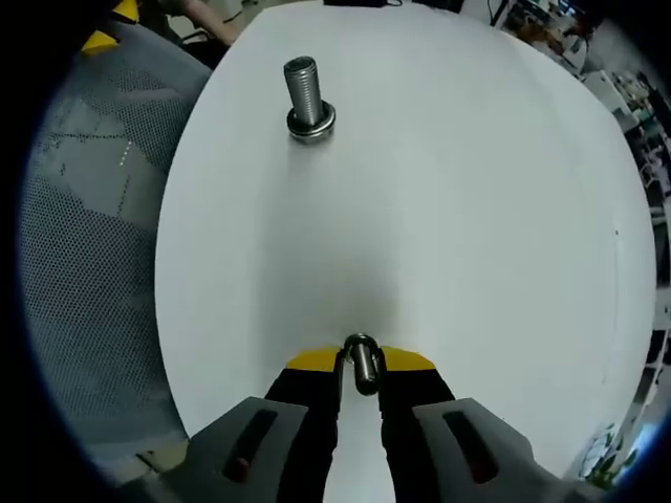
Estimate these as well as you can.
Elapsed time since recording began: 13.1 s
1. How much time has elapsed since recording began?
13.1 s
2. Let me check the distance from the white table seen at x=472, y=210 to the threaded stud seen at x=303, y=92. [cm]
14.6
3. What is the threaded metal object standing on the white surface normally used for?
Fastening parts together
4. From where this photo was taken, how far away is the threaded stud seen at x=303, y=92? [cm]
11.0
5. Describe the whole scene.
A gripper with black and yellow fingertips holds a small metal bolt above a white table. A larger bolt stands on its head farther away on the table. A grey mesh surface is at the left, and a cluttered room is visible at the upper right.
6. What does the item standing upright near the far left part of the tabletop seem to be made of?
It seems to be made of shiny grey metal, probably steel.
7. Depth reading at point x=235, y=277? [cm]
14.2
